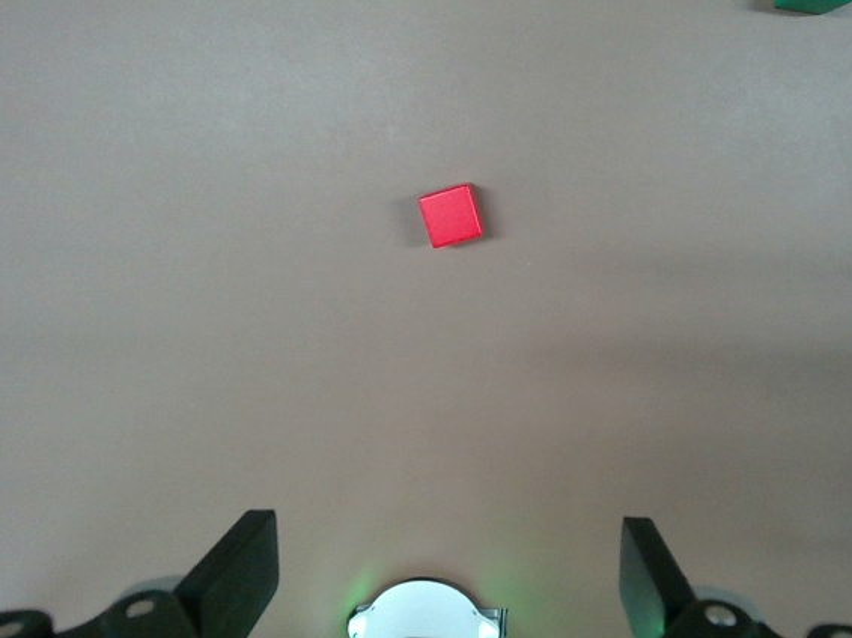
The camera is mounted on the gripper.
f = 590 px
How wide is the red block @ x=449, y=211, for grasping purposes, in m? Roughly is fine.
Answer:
About 0.05 m across.
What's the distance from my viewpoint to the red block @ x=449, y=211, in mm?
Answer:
Somewhere near 547 mm.
